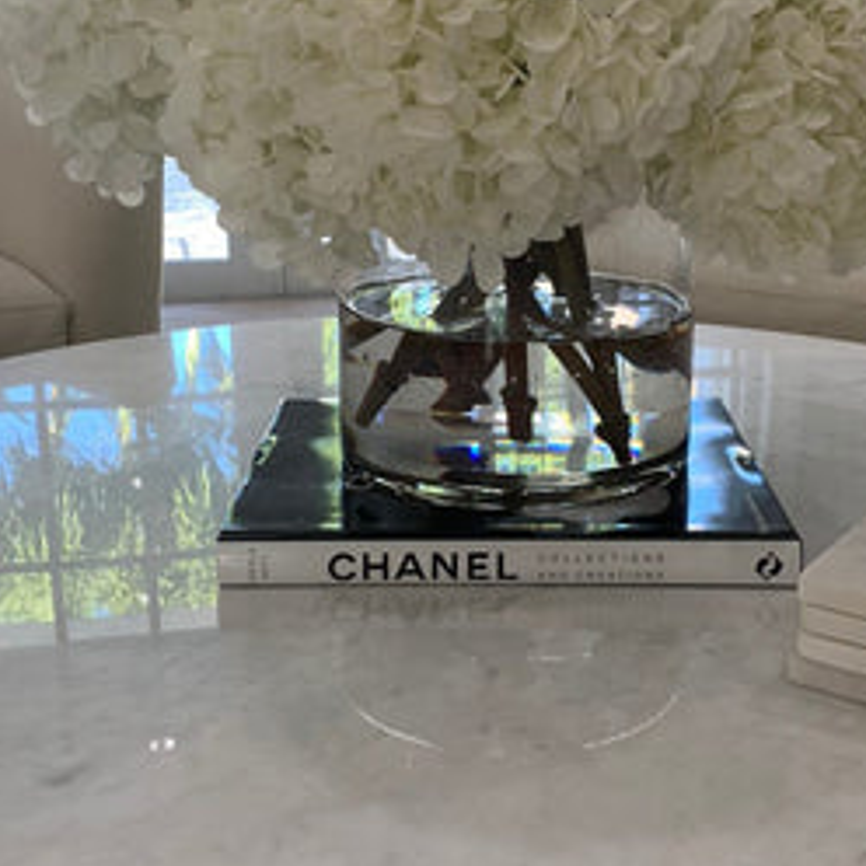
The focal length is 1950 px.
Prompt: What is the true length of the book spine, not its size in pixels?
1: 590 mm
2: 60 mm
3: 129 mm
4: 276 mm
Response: 4

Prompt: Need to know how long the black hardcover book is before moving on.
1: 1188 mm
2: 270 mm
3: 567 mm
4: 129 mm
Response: 2

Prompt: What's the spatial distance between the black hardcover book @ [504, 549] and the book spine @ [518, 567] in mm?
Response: 11 mm

